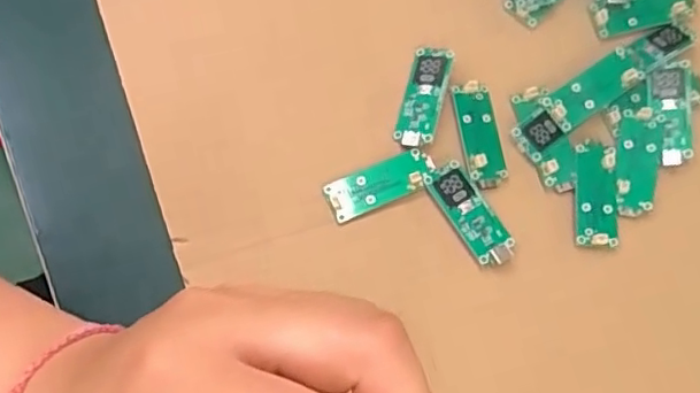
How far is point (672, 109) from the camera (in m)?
0.316
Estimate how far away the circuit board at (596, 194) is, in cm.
31.1
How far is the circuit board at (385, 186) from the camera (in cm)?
31.4
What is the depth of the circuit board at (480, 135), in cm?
31.8
